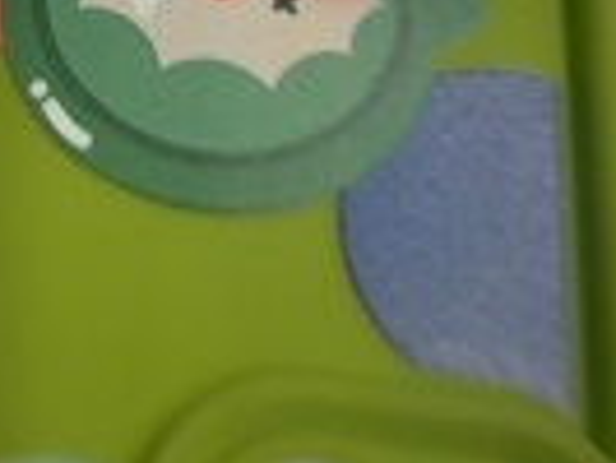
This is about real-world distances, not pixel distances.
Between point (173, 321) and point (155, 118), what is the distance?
0.060 ft

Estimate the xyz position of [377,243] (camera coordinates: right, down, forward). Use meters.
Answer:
(0.005, 0.001, 0.089)

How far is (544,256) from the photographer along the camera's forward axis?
90 mm

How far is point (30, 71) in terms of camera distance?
0.088 meters

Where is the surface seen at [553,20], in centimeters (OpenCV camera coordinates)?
(2.2, -2.0, 9.9)

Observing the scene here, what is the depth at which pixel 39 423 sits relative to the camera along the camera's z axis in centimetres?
7.9

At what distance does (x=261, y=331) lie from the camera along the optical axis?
0.278ft

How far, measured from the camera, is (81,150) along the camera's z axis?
0.285 ft

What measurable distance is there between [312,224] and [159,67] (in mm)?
20

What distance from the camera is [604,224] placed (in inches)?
3.38

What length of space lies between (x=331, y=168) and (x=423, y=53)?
15mm

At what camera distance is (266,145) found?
89mm

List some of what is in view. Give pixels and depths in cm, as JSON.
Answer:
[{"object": "case", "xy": [187, 275], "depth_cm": 8.5}]

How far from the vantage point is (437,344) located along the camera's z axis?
87mm
